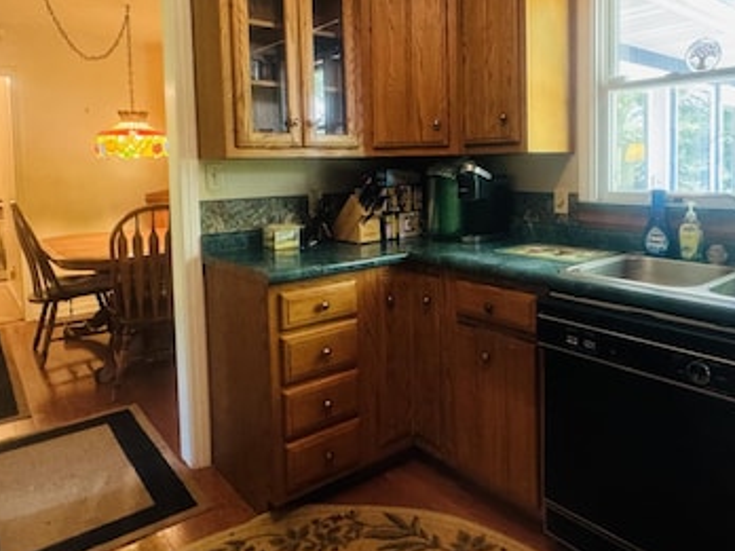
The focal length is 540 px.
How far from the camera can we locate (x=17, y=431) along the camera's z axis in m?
3.04

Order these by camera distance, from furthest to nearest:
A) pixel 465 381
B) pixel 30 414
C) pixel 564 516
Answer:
pixel 30 414
pixel 465 381
pixel 564 516

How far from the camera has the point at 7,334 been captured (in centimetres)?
464

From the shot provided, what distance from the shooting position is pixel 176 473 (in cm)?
257

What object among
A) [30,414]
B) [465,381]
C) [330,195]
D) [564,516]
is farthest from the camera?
[30,414]

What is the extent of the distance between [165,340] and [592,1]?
3.42 meters

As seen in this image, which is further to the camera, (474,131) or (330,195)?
(330,195)

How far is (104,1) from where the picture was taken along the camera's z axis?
13.3 feet

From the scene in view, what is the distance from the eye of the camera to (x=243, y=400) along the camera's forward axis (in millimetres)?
2268

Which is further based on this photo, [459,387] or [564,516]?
[459,387]

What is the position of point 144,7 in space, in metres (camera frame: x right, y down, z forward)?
(-1.69, -2.11, 4.20)

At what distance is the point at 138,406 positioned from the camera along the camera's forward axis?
326cm

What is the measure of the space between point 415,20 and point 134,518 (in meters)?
2.26

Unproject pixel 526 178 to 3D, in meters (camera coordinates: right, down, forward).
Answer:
(0.77, -0.47, 2.47)

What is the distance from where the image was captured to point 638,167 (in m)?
2.09

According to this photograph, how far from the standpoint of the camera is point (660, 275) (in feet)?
6.31

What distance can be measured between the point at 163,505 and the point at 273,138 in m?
1.48

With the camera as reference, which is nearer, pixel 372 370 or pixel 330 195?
pixel 372 370

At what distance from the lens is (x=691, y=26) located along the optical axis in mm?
1812

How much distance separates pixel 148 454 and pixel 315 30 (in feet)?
6.69

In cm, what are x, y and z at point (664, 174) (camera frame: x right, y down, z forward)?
(120, -41, 200)

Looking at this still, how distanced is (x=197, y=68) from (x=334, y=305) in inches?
44.6

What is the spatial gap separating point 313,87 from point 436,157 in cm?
73
